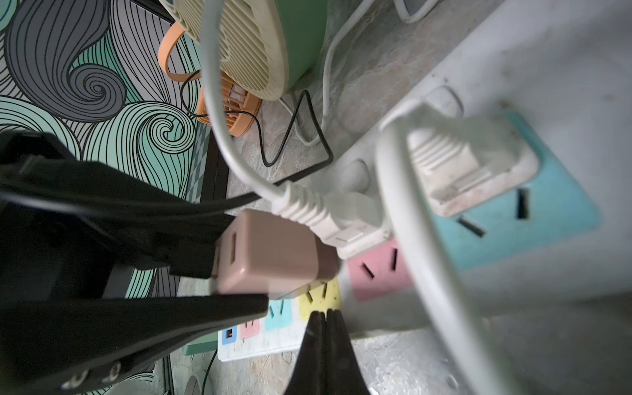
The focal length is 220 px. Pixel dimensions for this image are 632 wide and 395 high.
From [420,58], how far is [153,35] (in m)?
0.696

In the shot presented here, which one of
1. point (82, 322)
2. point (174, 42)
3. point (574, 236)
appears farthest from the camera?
point (174, 42)

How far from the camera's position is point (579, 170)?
5.4 cm

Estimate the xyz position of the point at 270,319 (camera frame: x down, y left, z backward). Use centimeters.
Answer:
(8.3, 3.7, -15.9)

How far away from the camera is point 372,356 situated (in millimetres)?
122

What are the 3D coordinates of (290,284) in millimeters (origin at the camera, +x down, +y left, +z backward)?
(42, 15, -112)

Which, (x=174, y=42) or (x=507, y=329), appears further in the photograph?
(x=174, y=42)

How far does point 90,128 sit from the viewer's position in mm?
490

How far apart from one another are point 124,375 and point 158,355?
0.54 inches

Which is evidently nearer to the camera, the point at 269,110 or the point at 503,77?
the point at 503,77

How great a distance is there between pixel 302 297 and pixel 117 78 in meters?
0.672

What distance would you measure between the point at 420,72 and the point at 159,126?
655 millimetres

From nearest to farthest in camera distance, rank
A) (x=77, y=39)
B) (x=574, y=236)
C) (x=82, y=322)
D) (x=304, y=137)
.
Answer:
1. (x=574, y=236)
2. (x=82, y=322)
3. (x=304, y=137)
4. (x=77, y=39)

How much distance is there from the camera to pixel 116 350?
7.9 centimetres

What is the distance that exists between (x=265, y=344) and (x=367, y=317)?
0.096 metres

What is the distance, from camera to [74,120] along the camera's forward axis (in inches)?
18.73

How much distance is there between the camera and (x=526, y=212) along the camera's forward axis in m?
0.061

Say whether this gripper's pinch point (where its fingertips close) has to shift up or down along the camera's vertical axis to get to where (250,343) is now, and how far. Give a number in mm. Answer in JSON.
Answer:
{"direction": "down", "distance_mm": 57}

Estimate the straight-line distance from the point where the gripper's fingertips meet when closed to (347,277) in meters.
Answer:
0.024

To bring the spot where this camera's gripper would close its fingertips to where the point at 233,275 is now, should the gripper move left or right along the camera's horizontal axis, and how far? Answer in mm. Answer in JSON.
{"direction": "left", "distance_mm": 39}

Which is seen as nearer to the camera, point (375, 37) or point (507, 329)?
point (507, 329)

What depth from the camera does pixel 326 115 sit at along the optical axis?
7.39 inches

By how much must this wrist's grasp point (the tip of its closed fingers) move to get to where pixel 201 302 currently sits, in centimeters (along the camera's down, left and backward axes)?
(-0.5, 5.5, -0.5)

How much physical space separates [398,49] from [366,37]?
0.134 ft

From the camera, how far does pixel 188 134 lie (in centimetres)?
60.8

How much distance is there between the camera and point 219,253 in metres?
0.115

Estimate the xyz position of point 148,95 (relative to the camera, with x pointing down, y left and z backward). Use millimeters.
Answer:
(-229, 430, -549)
